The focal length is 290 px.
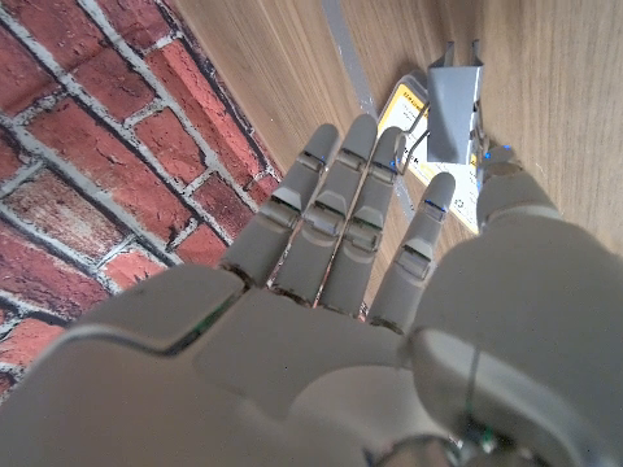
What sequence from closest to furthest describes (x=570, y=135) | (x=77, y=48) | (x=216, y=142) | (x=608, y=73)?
(x=608, y=73) → (x=570, y=135) → (x=77, y=48) → (x=216, y=142)

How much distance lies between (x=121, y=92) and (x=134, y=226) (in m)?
0.154

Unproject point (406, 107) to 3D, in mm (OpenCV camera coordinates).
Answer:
(73, -88, 212)

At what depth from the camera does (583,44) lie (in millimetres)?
127

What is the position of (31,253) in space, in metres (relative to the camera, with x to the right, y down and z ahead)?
(-0.307, 0.022, 0.375)

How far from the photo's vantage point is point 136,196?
0.409m

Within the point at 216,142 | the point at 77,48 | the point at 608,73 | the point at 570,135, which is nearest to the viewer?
the point at 608,73

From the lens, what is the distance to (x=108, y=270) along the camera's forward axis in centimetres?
40.5

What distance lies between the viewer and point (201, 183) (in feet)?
1.500

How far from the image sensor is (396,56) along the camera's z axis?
20.9cm

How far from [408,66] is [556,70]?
0.313 feet

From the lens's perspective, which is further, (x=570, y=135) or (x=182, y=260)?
(x=182, y=260)

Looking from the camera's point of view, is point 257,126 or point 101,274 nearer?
point 101,274

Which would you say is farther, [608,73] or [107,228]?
[107,228]

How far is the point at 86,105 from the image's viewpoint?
390mm

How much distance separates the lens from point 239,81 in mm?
402

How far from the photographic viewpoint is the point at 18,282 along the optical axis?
378 millimetres

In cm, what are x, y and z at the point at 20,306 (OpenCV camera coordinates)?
(-32.9, 7.9, 38.6)

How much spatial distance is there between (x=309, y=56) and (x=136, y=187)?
10.78 inches

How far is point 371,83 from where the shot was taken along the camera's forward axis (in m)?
0.242

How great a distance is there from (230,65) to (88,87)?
0.163 metres

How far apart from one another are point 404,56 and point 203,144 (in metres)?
0.338

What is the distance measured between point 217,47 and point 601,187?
418 millimetres
